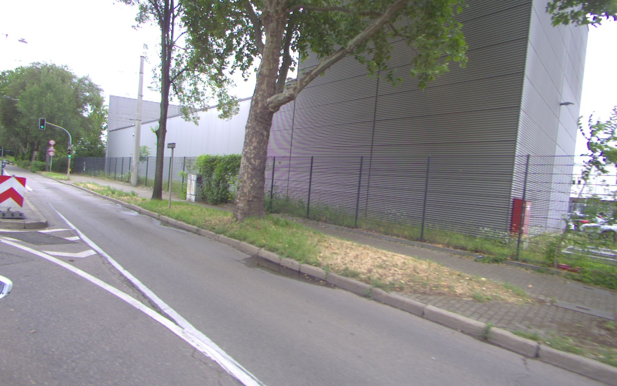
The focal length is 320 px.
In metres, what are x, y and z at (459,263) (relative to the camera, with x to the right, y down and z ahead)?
(3.63, 1.45, 7.68)

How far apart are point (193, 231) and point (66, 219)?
3727 mm

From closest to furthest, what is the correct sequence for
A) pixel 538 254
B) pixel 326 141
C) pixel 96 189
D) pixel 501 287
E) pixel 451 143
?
pixel 501 287 → pixel 538 254 → pixel 451 143 → pixel 326 141 → pixel 96 189

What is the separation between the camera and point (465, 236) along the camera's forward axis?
35.4ft

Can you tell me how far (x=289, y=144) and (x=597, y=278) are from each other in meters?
14.7

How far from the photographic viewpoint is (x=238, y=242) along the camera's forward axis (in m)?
8.20

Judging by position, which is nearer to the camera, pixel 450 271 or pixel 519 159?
pixel 450 271

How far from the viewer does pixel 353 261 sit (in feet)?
21.3

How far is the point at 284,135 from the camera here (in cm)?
1879

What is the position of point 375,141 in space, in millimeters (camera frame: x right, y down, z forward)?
(2944, -2620, 14312)

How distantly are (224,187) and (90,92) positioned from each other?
156ft

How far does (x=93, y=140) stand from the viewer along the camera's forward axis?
186ft

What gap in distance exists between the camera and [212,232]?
9.32 m

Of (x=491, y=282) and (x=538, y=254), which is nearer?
(x=491, y=282)

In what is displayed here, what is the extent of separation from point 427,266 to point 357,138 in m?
9.41

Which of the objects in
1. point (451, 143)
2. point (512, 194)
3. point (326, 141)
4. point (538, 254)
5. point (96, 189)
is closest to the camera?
point (538, 254)

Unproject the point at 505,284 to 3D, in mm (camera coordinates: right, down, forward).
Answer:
(3731, 1527, 6069)

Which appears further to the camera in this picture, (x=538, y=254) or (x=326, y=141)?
(x=326, y=141)

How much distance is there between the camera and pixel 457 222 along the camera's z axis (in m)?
11.6

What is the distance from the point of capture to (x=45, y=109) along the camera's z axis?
4139 cm

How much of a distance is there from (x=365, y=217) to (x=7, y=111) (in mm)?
59029

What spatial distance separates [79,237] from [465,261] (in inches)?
369

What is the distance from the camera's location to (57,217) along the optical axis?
9.84 meters
